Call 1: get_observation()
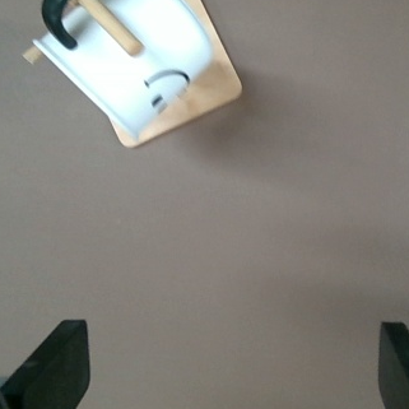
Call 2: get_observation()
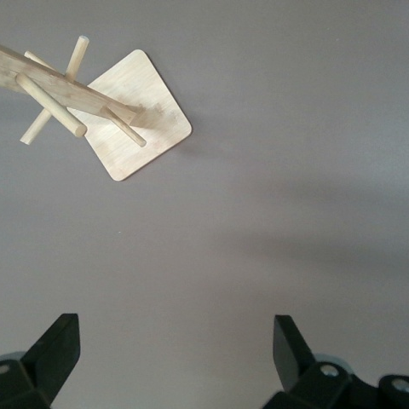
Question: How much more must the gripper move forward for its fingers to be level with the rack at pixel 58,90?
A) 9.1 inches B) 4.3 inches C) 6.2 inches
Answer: C) 6.2 inches

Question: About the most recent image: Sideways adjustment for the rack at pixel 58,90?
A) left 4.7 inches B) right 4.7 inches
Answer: A) left 4.7 inches

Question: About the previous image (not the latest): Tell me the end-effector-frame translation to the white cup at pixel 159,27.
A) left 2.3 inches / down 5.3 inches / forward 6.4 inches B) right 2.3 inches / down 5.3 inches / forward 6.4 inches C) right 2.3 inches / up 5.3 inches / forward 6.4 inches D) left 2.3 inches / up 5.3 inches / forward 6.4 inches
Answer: D) left 2.3 inches / up 5.3 inches / forward 6.4 inches

